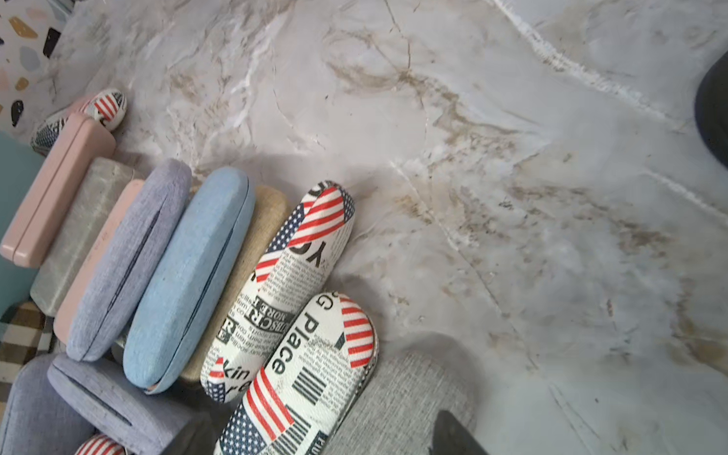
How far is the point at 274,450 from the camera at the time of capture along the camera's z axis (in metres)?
0.192

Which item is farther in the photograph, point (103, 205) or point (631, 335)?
point (103, 205)

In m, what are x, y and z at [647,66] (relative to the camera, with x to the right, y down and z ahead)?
(0.184, -0.098, 0.249)

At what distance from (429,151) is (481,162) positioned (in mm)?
39

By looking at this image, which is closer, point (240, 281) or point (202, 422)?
point (202, 422)

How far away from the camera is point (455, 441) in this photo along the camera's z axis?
83mm

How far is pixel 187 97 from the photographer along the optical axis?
375 millimetres

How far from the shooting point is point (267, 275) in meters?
0.198

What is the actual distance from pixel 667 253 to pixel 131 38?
2.073 feet

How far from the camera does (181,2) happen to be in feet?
1.465

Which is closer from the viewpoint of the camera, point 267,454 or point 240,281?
point 267,454

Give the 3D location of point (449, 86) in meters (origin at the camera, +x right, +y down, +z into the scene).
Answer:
(0.067, -0.106, 0.285)

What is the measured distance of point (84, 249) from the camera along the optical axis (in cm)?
29.5

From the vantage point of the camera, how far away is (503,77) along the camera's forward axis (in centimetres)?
27.4

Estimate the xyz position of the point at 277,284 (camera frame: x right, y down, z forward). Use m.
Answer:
(-0.054, 0.033, 0.197)

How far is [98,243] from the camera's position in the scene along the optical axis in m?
0.293

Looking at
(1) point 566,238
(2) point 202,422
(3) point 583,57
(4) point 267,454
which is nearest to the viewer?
(2) point 202,422

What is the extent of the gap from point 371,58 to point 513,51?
11.6cm

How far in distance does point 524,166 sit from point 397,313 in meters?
0.129

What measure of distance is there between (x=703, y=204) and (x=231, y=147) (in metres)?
0.354

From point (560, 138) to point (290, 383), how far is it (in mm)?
236

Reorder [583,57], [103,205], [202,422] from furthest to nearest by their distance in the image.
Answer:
[103,205] → [583,57] → [202,422]

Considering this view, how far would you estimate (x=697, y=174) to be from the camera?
22.0 cm
